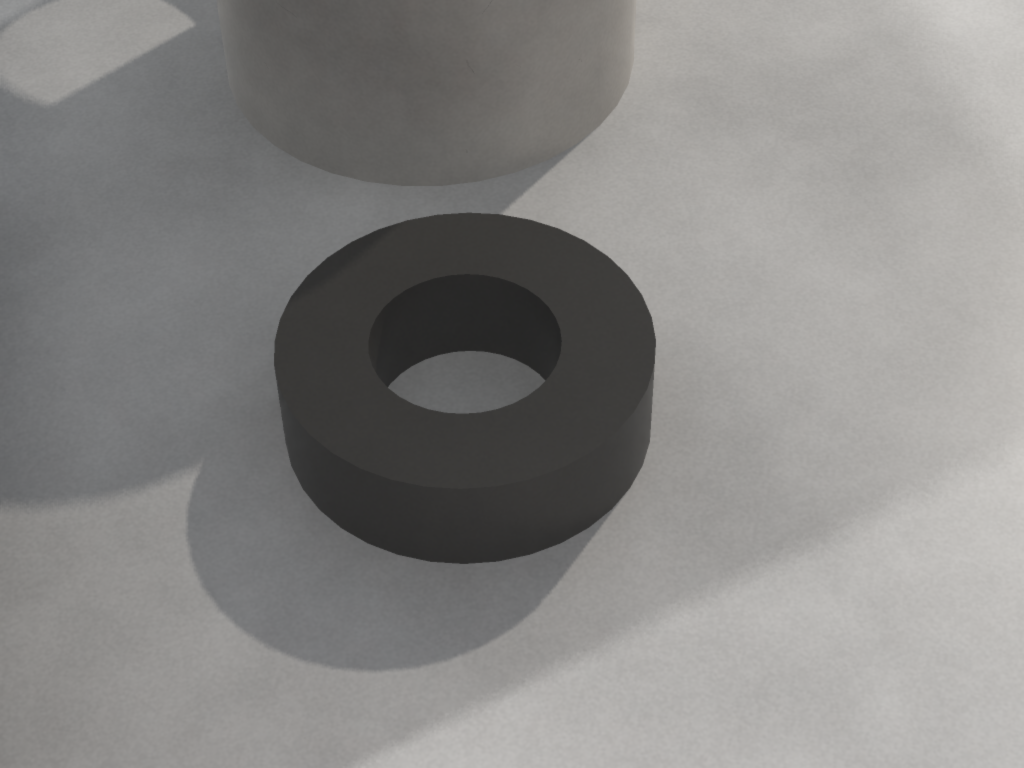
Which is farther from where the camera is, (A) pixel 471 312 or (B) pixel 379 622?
(A) pixel 471 312

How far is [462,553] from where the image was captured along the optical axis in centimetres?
31.1

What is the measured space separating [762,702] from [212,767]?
0.273 feet

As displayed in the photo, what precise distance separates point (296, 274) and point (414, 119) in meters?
0.037

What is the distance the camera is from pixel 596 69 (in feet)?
1.232

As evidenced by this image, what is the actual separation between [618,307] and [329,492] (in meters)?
0.057

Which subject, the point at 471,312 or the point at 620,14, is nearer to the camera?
the point at 471,312

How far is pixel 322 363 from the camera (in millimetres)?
318

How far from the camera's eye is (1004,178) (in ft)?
1.230

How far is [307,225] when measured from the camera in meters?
0.368

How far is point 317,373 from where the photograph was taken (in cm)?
31.6

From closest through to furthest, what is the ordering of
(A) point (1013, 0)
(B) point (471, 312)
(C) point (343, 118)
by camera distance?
(B) point (471, 312) → (C) point (343, 118) → (A) point (1013, 0)

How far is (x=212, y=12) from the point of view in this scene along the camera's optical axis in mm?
414

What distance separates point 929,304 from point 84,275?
15.5cm

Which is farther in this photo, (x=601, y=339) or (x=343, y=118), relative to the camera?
(x=343, y=118)

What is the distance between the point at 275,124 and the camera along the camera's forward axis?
0.379 m

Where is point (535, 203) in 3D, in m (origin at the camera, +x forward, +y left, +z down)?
(0.372, -0.004, -0.035)

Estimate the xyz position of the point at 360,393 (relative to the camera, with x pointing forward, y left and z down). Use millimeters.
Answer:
(313, 24, 2)

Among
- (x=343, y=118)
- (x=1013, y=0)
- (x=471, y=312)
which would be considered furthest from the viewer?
(x=1013, y=0)

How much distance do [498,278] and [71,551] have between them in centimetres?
8.4

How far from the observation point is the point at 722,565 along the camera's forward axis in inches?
12.30

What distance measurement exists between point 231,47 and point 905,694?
7.17 inches

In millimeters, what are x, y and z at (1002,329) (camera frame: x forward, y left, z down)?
(348, -88, -10)
